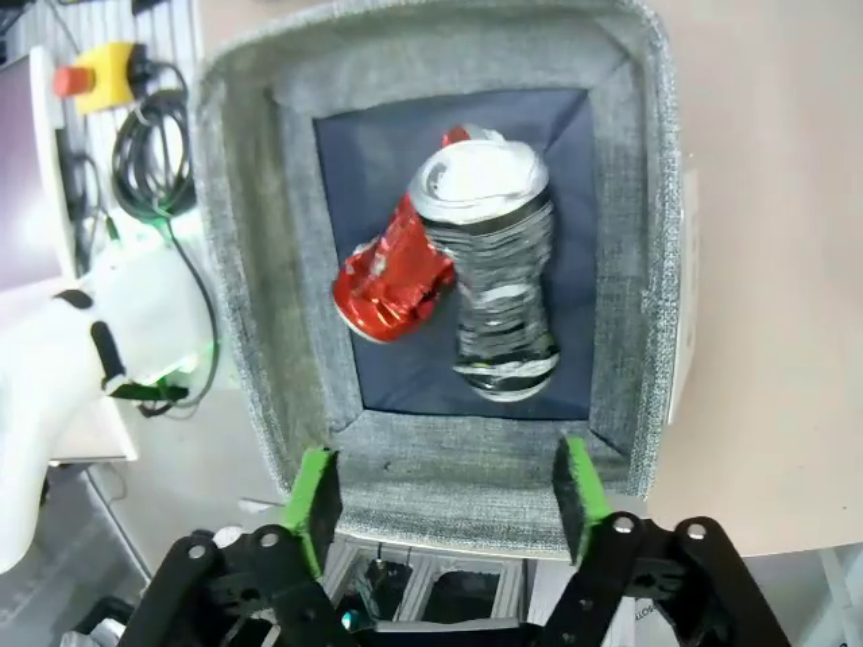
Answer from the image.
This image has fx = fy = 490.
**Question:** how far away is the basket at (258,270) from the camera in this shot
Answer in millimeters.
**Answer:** 267 mm

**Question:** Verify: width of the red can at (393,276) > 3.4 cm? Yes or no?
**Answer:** Yes

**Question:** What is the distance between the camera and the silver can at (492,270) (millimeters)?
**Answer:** 241 mm

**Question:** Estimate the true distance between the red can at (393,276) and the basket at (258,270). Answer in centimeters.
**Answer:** 8.2 cm

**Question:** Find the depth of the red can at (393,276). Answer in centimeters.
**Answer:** 24.8 cm

